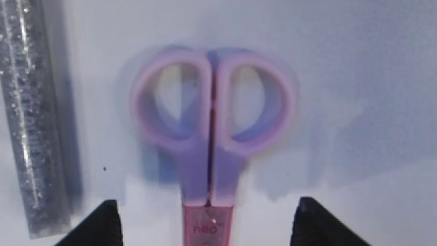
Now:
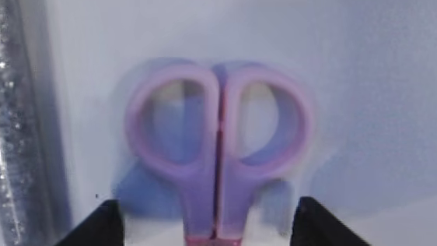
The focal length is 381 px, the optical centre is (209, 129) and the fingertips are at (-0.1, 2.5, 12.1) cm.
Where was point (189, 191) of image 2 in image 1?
[186, 163]
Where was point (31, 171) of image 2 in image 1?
[49, 143]
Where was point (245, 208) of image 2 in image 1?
[235, 179]
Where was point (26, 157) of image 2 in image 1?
[44, 130]
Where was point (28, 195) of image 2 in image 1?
[45, 165]
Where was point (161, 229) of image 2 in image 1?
[161, 194]
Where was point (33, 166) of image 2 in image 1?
[51, 139]
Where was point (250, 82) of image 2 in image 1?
[239, 66]
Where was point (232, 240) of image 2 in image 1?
[225, 207]
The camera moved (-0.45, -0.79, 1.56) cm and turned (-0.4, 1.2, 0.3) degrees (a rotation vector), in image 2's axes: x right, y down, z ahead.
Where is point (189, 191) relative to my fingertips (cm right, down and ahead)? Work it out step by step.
In image 1: (186, 163)
Lens distortion: small
With the camera's turn undone = (186, 163) rotated by (0.4, -1.2, -0.3) degrees = (178, 161)
Disparity in y = 161 − 191 = -30 px
Pixels from centre = 161 − 129 = 32 px
Depth = (focal length × move down − pixels from centre × move ahead) ÷ disparity = (381 × (-0.79) − 32 × 1.56) ÷ (-30) = (-300.99 − 49.92) ÷ (-30) = -350.91 ÷ (-30) = 11.7 cm
Right of the camera = (x − centre x) × depth ÷ focal length = (189 − 209) × 11.7 ÷ 381 = -0.6 cm
Down from the camera = (y − centre y) × depth ÷ focal length = (191 − 129) × 11.7 ÷ 381 = 1.9 cm
From the fingertips = (right, down, depth) − fingertips = (-0.6, 1.9, 11.7) − (-0.1, 2.5, 12.1) = (-0.5, -0.6, -0.4) cm
Between the fingers? yes
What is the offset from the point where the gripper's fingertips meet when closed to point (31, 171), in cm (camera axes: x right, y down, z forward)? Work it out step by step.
In image 1: (49, 143)
Lens distortion: small
With the camera's turn undone = (49, 143) rotated by (0.4, -1.2, -0.3) degrees = (40, 141)
Disparity in y = 141 − 171 = -30 px
Pixels from centre = 141 − 129 = 12 px
Depth = (focal length × move down − pixels from centre × move ahead) ÷ disparity = (381 × (-0.79) − 12 × 1.56) ÷ (-30) = (-300.99 − 18.72) ÷ (-30) = -319.71 ÷ (-30) = 10.7 cm
Right of the camera = (x − centre x) × depth ÷ focal length = (31 − 209) × 10.7 ÷ 381 = -5.0 cm
Down from the camera = (y − centre y) × depth ÷ focal length = (171 − 129) × 10.7 ÷ 381 = 1.2 cm
From the fingertips = (right, down, depth) − fingertips = (-5.0, 1.2, 10.7) − (-0.1, 2.5, 12.1) = (-4.9, -1.3, -1.4) cm
Between the fingers? maybe
